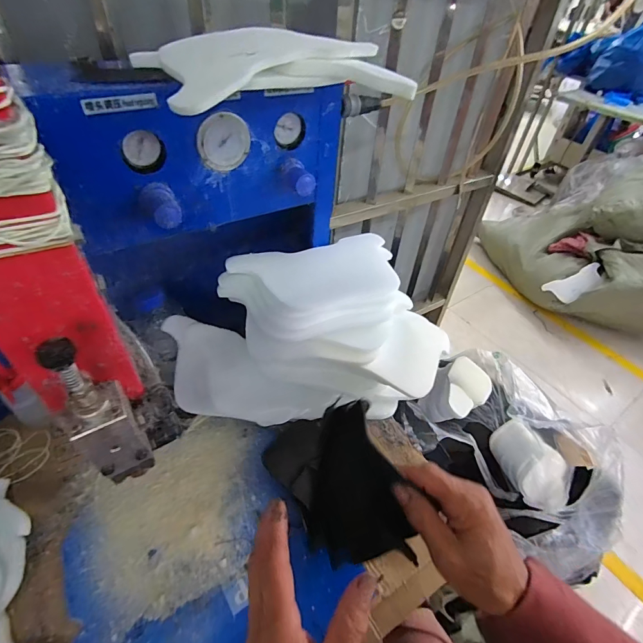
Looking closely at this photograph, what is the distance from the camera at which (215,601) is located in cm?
43.7

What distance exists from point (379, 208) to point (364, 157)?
106 millimetres

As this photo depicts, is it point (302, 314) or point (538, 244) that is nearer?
point (302, 314)

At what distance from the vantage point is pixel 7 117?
15.7 centimetres

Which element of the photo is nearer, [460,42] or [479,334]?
[460,42]

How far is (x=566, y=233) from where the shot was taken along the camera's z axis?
1.851 meters

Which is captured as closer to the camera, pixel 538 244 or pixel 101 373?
pixel 101 373

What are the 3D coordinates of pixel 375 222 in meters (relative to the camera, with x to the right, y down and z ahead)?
(0.126, -0.230, 0.881)

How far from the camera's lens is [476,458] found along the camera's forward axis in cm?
78.5

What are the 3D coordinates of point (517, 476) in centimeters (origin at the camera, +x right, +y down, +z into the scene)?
(37.1, 29.3, 71.4)

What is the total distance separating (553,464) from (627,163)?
1.904m

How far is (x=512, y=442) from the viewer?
766 millimetres

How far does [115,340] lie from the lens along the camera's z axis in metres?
0.255

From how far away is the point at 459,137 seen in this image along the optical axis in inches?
31.13

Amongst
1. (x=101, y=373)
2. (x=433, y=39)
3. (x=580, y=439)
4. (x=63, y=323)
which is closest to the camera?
(x=63, y=323)

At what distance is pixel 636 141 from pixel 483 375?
181.8 cm

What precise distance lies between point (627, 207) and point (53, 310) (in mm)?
2026

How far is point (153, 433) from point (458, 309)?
5.427ft

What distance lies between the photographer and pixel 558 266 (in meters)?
1.753

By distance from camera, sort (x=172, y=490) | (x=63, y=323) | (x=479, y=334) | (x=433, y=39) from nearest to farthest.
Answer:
1. (x=63, y=323)
2. (x=172, y=490)
3. (x=433, y=39)
4. (x=479, y=334)

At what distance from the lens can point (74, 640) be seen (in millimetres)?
399

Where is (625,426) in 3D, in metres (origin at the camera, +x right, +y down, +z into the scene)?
(1.145, 0.395, 1.423)

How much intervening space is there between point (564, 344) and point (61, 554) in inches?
74.42
